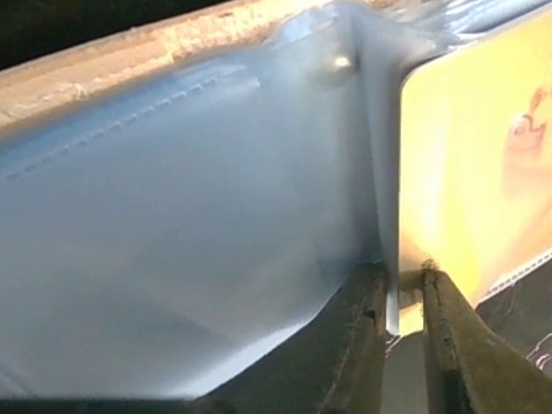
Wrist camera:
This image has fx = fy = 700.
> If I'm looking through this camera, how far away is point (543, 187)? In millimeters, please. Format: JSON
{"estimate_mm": 144}
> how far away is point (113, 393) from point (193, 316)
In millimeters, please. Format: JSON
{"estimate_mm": 22}
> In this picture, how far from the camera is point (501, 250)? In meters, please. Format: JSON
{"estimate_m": 0.156}
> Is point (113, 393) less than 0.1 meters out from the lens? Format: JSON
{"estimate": false}
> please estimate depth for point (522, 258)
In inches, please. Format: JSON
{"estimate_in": 6.5}
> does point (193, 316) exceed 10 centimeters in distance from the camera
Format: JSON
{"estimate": true}
